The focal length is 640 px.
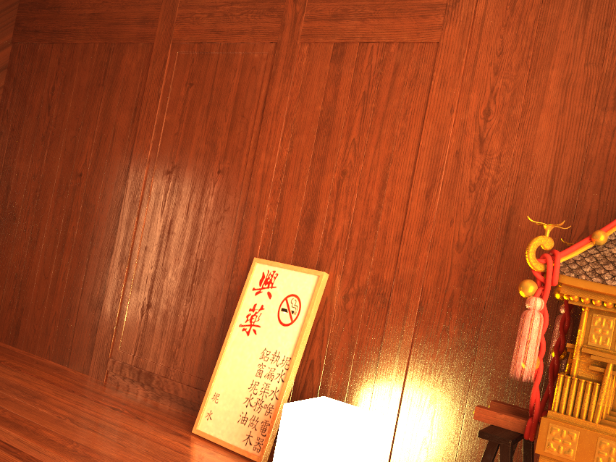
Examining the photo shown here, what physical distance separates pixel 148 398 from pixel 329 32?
1943 millimetres

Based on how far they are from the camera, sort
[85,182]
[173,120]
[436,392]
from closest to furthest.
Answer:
[436,392] → [173,120] → [85,182]

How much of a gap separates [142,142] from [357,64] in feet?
4.17

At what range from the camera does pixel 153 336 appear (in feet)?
10.5

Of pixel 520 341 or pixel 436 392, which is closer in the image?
pixel 520 341

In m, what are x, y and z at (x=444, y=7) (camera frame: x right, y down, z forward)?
(0.55, -0.90, 2.59)

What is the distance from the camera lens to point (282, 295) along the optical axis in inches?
108

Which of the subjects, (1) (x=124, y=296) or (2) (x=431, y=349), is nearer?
(2) (x=431, y=349)

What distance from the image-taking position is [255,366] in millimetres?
2690

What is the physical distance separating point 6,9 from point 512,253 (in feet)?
11.4

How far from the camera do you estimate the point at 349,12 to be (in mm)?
2833

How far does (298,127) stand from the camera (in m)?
2.91

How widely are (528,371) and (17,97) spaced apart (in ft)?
11.7

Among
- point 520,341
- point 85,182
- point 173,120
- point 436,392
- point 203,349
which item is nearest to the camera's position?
point 520,341

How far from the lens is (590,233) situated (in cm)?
219

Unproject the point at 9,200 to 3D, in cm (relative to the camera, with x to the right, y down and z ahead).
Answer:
(-179, -18, 395)

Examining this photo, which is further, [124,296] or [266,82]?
[124,296]

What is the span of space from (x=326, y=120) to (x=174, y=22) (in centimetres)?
113

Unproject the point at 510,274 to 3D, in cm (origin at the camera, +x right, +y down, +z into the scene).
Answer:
(75, 16, 232)

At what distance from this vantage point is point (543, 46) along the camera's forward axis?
2367 mm

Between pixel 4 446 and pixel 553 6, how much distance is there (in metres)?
2.52

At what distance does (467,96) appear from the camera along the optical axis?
250 cm

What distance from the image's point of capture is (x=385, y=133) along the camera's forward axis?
2.67 meters
